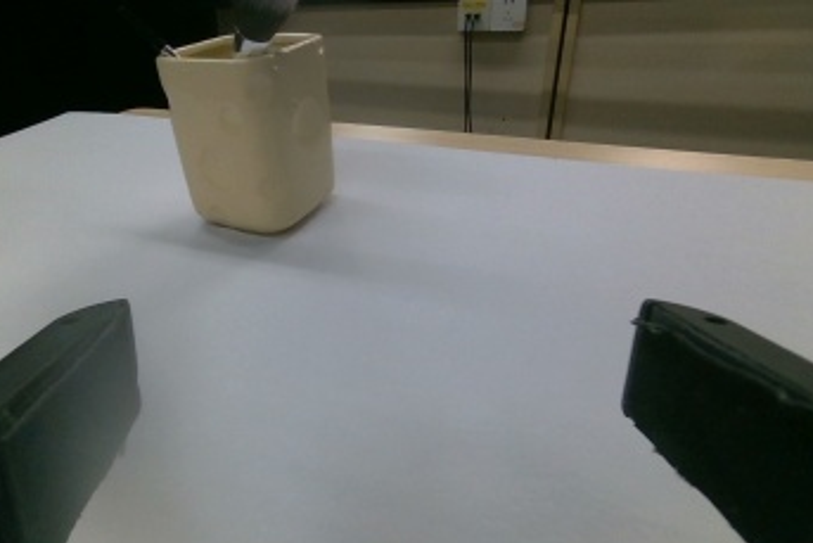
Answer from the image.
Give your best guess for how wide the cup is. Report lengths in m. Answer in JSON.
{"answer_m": 0.097}
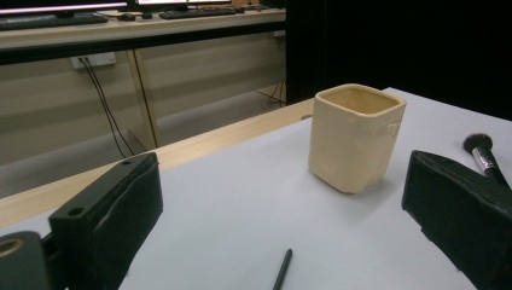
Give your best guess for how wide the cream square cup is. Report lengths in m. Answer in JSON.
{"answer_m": 0.098}
